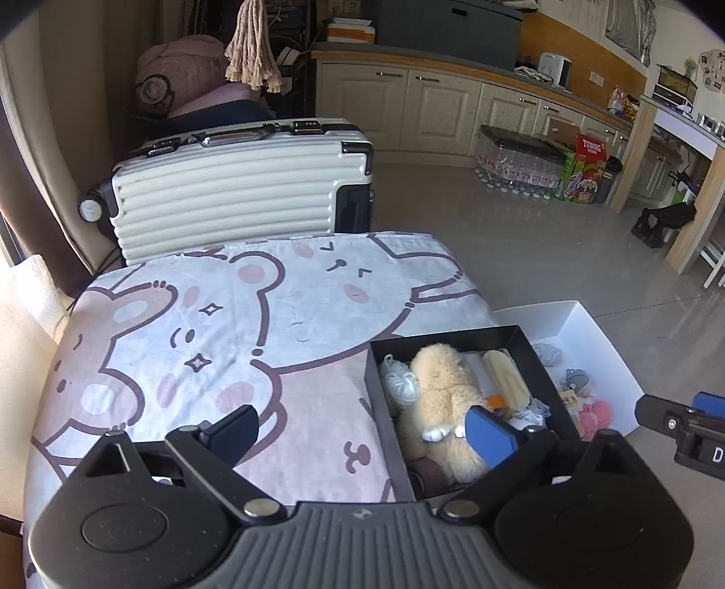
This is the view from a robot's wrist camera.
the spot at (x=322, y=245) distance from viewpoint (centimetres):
59.0
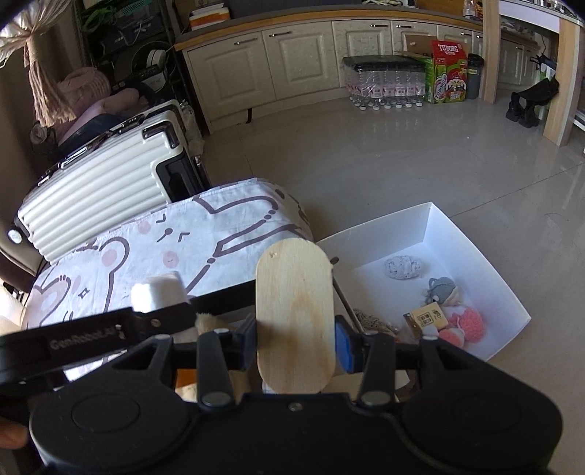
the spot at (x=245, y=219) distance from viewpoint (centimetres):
41.1
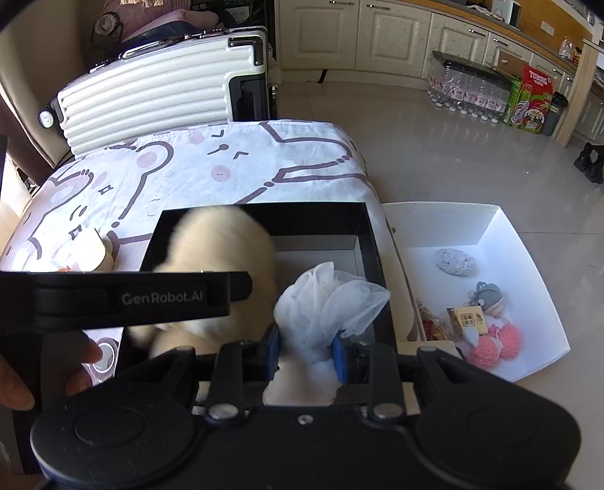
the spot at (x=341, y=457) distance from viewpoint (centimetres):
4.3
